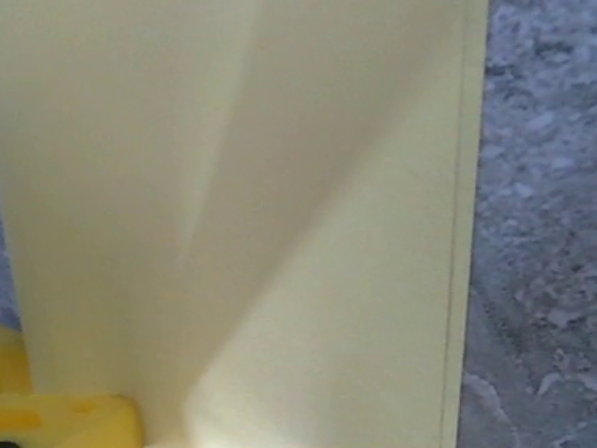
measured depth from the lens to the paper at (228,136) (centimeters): 9.7
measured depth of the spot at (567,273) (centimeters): 7.0
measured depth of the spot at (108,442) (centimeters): 11.1
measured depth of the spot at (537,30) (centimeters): 6.7
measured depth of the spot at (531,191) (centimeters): 7.0
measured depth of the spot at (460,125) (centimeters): 7.4
